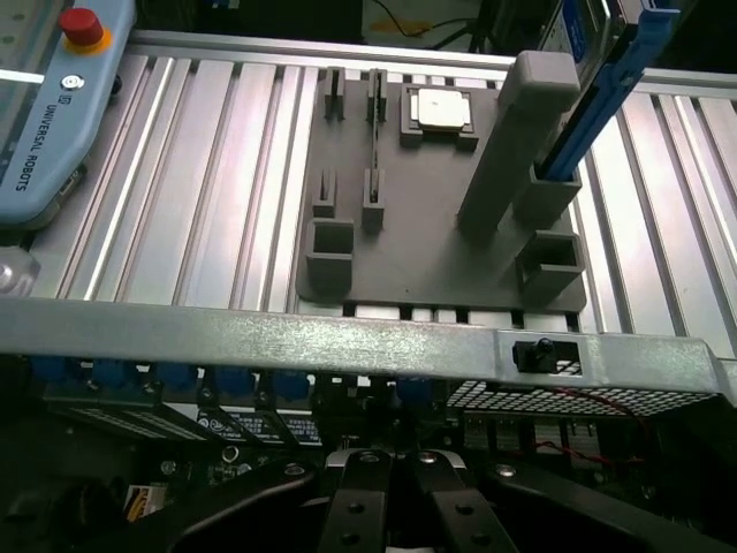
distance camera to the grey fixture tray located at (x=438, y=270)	34 centimetres
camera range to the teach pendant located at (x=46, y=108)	36 centimetres
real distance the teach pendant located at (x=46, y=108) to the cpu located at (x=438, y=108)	32 centimetres
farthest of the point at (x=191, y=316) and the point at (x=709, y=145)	The point at (x=709, y=145)
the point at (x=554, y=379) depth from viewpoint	13 centimetres
